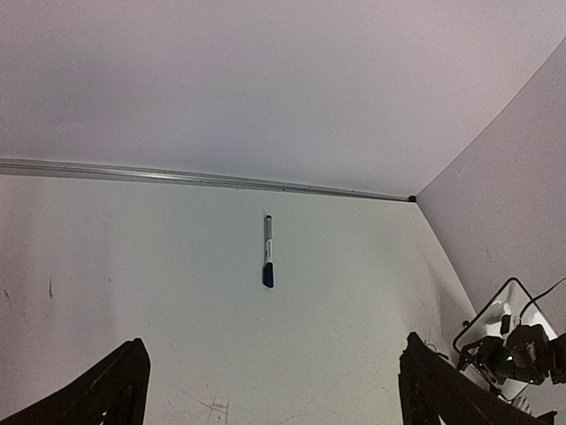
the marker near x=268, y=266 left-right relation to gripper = Left
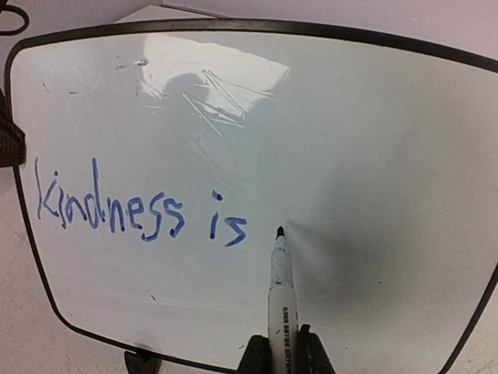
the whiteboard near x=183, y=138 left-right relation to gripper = Left
